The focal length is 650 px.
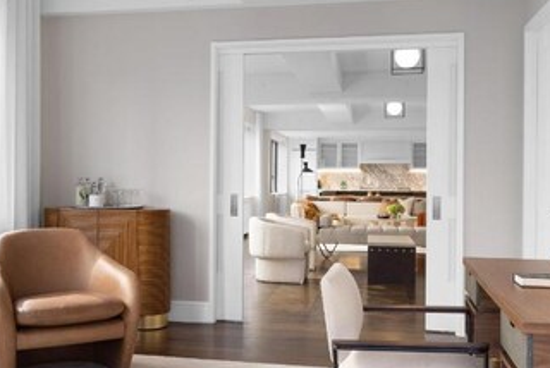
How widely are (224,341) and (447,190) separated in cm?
206

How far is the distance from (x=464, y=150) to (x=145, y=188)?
2.57 m

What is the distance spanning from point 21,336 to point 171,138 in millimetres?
2315

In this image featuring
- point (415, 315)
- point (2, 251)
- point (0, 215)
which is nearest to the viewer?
point (2, 251)

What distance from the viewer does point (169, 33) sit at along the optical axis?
543 cm

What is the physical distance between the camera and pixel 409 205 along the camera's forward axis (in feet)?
41.0

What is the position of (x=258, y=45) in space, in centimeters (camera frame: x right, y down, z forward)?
(-14, -113, 535)

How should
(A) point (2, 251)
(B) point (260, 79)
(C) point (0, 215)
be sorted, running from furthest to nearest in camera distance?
1. (B) point (260, 79)
2. (C) point (0, 215)
3. (A) point (2, 251)

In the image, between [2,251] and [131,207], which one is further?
[131,207]

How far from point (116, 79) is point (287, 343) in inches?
103

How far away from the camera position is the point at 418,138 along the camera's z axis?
1470 cm

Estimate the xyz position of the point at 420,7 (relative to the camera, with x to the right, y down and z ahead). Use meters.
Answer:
(1.10, -1.35, 5.11)

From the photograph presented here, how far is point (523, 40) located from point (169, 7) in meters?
2.74

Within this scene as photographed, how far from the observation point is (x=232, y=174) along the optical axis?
216 inches

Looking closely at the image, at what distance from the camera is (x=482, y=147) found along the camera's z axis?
5022 mm

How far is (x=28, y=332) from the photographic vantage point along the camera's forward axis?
355 centimetres

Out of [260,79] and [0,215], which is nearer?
[0,215]

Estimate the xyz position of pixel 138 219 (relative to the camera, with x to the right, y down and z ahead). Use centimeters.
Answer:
(-106, 27, 500)

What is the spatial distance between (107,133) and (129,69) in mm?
572

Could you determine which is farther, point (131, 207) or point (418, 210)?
point (418, 210)

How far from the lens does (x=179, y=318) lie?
5.41 m

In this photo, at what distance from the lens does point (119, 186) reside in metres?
5.49

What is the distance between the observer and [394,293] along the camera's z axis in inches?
279
